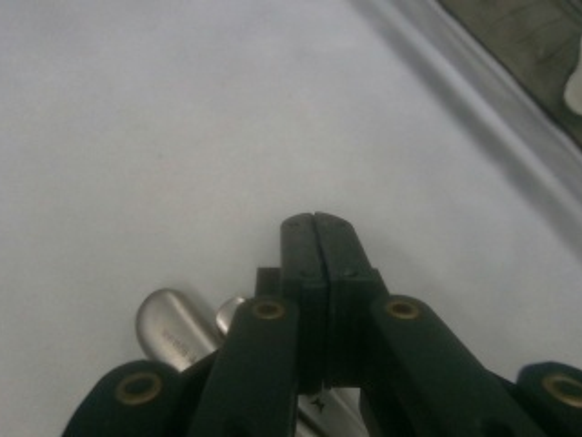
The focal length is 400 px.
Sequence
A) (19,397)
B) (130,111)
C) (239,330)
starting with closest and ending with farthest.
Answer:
(239,330) < (19,397) < (130,111)

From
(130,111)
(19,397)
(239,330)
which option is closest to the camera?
(239,330)

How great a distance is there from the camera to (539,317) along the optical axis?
0.113 m

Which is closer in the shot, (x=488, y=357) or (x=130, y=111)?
(x=488, y=357)

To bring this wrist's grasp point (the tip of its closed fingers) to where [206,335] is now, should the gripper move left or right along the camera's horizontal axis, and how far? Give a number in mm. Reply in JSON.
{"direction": "left", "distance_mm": 28}

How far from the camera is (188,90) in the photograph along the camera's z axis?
0.136 m

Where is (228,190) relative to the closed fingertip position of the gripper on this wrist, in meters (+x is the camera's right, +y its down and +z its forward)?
(-0.025, -0.016, 0.012)

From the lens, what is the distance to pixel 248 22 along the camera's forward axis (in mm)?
143

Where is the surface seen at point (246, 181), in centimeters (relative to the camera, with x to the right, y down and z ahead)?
(-1.4, -1.2, 12.6)

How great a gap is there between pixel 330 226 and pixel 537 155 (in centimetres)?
7.9

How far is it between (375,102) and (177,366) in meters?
0.101

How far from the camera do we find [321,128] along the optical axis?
13.1 centimetres

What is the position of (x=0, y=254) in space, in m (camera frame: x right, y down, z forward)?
(-0.091, 0.011, 0.120)

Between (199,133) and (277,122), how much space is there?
26mm

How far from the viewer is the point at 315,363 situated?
0.254 ft

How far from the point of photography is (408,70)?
136 millimetres

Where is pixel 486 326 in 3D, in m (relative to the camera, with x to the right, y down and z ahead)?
(0.055, 0.030, 0.112)

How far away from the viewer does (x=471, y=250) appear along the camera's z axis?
11.8 cm

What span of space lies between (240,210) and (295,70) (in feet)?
0.176

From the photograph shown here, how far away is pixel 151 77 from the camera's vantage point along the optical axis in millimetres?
137

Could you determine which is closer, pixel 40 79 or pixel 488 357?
pixel 488 357

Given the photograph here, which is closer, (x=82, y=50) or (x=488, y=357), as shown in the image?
(x=488, y=357)

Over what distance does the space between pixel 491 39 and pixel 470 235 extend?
65 millimetres

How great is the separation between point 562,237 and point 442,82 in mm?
61

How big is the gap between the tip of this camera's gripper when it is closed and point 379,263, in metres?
0.023

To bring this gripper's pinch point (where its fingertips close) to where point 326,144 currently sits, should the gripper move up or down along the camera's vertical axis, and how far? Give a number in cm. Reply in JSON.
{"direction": "up", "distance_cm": 3.0}

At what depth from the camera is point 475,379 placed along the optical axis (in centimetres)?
5.5
